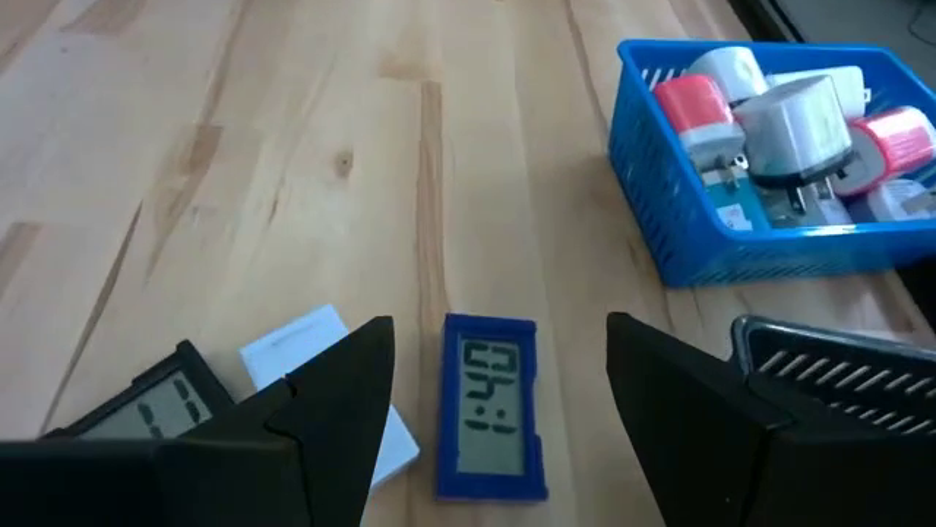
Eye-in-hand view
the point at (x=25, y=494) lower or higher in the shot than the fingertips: lower
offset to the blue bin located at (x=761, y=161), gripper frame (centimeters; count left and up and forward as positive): [-11, 3, 9]
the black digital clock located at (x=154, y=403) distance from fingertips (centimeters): 12
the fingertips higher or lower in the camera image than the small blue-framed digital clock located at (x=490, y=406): higher
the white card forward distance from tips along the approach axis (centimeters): 5
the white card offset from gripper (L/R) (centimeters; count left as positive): 7
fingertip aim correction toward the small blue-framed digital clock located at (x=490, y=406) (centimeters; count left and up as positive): [0, -5]
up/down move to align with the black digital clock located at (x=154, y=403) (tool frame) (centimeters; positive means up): -4
